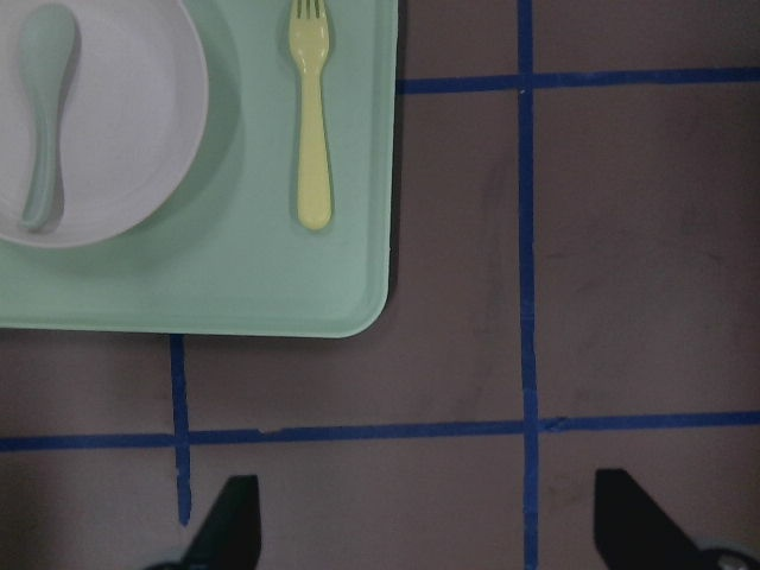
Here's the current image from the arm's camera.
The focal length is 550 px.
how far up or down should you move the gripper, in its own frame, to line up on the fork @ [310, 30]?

up 8.1 inches

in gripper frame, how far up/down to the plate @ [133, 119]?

up 5.8 inches

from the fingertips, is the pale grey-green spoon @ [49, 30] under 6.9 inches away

no

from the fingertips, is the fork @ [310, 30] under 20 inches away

yes

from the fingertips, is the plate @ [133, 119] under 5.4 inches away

no

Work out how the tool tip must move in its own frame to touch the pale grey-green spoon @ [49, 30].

left 9.0 inches, up 8.0 inches, forward 8.4 inches

